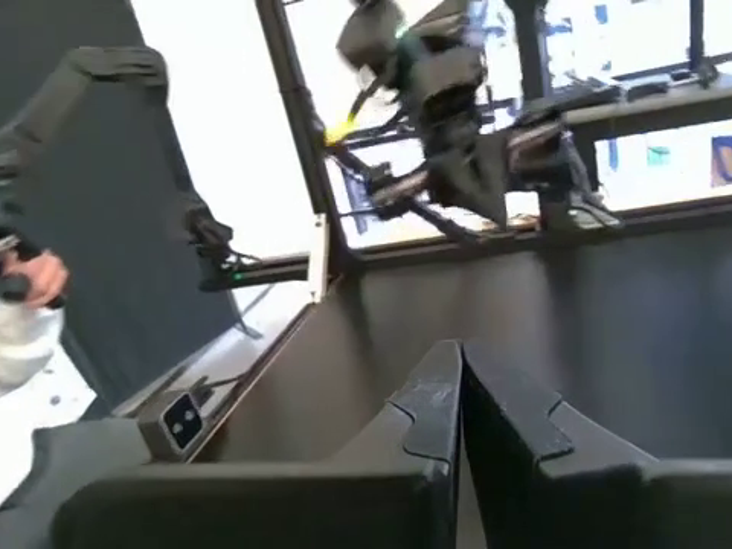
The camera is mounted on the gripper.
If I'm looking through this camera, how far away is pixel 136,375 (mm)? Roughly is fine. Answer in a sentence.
The distance from the camera to pixel 136,375 is 2028 mm.

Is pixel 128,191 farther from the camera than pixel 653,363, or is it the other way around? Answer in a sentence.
Comparing how far pixel 128,191 and pixel 653,363 are from the camera, the farther is pixel 128,191.

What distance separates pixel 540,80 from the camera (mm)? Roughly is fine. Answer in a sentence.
In this image, the depth of pixel 540,80 is roughly 651 mm.

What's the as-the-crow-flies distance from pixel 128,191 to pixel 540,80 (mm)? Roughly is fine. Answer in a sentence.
Taking depth into account, pixel 128,191 and pixel 540,80 are 1756 mm apart.

